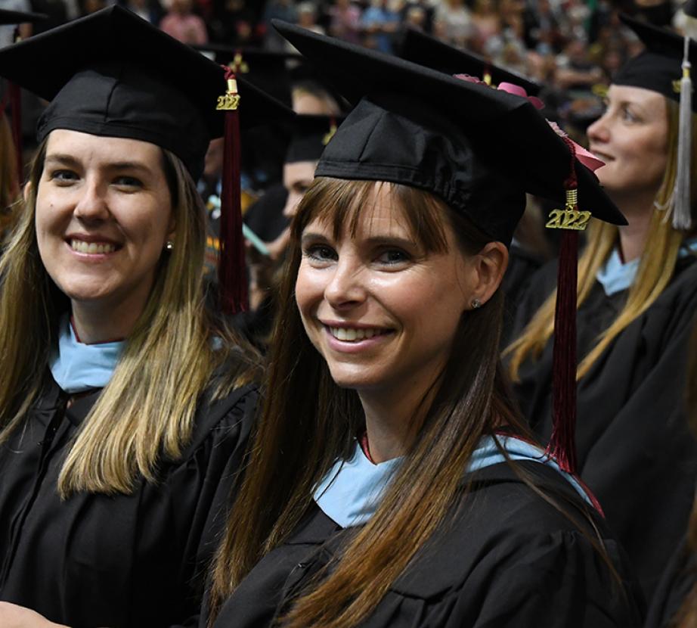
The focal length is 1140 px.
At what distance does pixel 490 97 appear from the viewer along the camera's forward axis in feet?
5.96

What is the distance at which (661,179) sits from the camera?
12.3ft

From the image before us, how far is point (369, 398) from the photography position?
2049 millimetres

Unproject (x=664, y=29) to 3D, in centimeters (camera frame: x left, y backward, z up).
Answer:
(-105, -377, 94)

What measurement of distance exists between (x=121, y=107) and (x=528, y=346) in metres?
1.84

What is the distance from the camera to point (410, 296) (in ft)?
6.24

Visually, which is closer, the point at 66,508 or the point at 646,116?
the point at 66,508

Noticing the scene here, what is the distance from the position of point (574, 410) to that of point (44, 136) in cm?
139

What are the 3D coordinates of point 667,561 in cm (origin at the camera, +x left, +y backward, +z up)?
(-92, -327, -71)

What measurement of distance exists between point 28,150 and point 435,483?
4.40 metres

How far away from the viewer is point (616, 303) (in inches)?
149

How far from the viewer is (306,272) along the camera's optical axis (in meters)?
2.01

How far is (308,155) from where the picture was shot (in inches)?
203

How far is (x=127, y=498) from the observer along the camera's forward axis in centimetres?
242

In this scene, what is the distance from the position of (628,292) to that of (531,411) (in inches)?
20.1

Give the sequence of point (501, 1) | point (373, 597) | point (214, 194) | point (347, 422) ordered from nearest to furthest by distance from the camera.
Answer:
point (373, 597) → point (347, 422) → point (214, 194) → point (501, 1)

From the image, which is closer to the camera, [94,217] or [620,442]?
[94,217]

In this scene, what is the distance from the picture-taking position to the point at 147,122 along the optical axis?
258 cm

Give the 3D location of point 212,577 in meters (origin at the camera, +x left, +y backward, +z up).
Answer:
(0.27, -2.23, -0.52)

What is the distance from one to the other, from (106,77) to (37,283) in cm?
55

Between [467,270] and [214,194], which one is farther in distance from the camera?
[214,194]

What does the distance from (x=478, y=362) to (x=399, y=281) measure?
208 millimetres

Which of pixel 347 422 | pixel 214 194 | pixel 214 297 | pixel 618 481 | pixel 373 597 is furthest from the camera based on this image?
pixel 214 194
